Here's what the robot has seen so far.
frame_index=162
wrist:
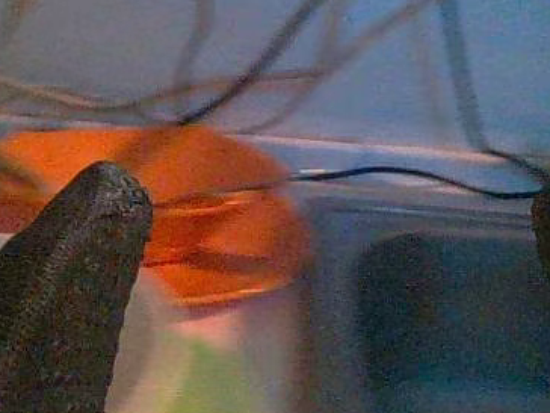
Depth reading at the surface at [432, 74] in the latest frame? Roughly 526 mm from the viewpoint.
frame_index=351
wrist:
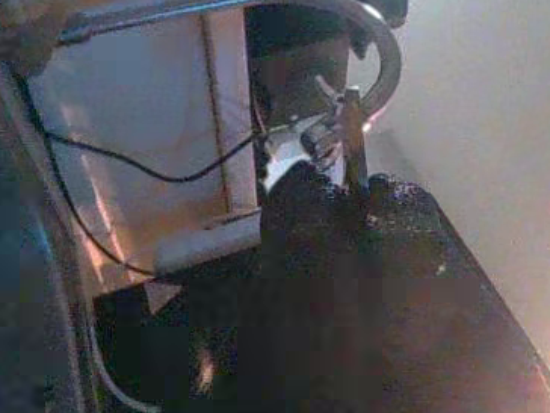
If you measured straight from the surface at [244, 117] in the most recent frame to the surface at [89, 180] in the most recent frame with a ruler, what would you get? My estimate is 189 mm.
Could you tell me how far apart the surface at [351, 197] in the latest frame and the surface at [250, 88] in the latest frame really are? Roughly 589 mm.
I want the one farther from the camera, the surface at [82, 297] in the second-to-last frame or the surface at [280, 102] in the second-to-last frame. I think the surface at [280, 102] in the second-to-last frame.
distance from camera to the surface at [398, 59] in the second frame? Depth: 437 mm.
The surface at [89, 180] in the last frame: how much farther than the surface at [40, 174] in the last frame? 157 mm.
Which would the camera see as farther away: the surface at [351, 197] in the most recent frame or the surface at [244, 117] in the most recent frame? the surface at [244, 117] in the most recent frame
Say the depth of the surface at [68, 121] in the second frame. Somewhere near 620 mm.
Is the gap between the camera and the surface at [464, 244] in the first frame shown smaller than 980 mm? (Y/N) Y
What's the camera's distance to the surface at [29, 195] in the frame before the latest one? Roughly 339 mm.
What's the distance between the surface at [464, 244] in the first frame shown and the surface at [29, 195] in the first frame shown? About 325 mm, straight-line.
